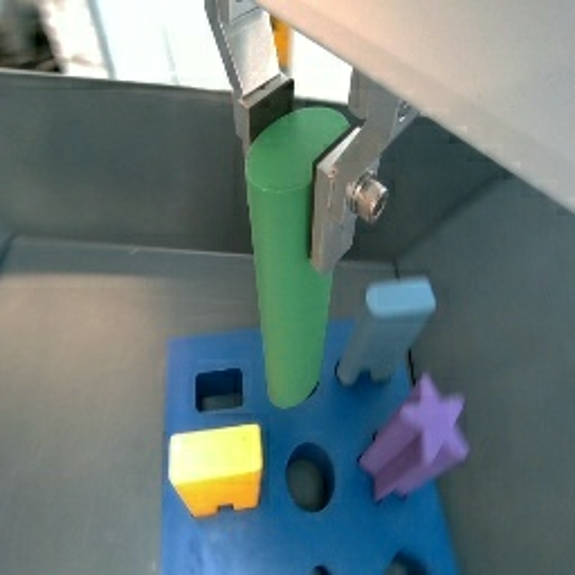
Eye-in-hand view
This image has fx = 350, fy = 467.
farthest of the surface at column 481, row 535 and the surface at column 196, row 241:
The surface at column 196, row 241.
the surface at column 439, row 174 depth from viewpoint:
39 cm.
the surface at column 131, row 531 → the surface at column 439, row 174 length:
41 cm.
